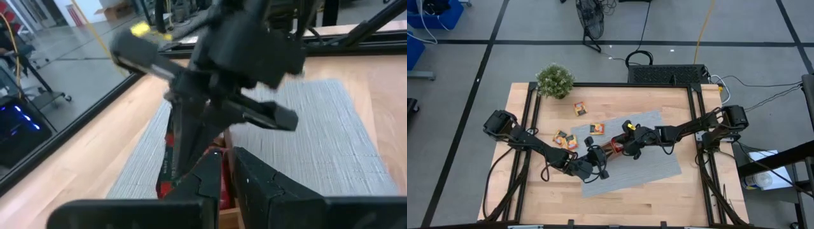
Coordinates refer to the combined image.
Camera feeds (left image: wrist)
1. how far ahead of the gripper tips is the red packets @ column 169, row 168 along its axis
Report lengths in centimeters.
7.9
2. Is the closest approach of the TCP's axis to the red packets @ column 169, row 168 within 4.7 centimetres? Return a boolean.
False
